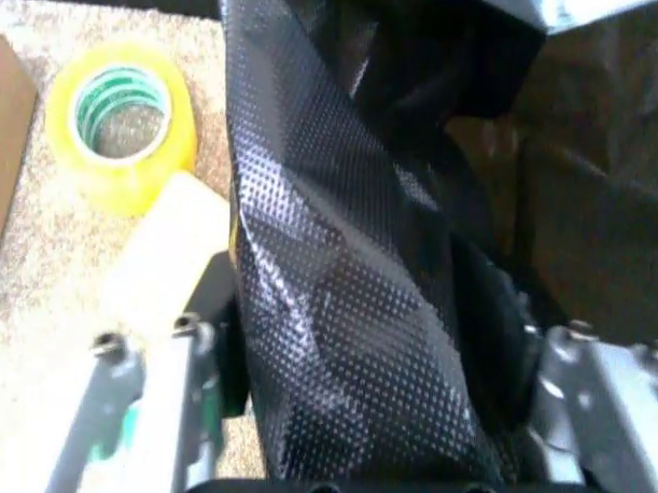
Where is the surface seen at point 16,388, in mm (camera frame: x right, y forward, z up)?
(-260, 289, -88)

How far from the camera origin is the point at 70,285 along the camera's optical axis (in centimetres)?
31.7

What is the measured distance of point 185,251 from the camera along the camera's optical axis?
31.2 cm

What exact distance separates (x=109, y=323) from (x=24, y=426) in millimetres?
83

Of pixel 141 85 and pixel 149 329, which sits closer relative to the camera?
pixel 149 329

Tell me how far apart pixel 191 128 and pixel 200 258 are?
0.324 ft

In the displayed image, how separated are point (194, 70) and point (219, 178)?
106 millimetres

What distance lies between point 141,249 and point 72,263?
0.248 ft

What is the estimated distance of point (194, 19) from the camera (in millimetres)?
412

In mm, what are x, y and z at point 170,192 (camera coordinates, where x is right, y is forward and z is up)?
(-146, 324, 38)

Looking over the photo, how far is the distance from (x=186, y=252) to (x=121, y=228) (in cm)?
8.1

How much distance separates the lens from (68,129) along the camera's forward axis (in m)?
0.312

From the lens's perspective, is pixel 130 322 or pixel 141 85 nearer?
pixel 130 322

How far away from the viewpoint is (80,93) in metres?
0.324

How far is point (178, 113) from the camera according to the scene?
1.098 ft

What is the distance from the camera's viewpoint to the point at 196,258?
31.3cm

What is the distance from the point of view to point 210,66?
40.2 cm

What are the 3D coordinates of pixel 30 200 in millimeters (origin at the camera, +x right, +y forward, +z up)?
(-283, 331, 33)

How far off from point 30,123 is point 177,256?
19.4 centimetres

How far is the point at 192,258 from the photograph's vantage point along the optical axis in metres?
0.312

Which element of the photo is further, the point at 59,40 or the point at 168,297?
the point at 59,40
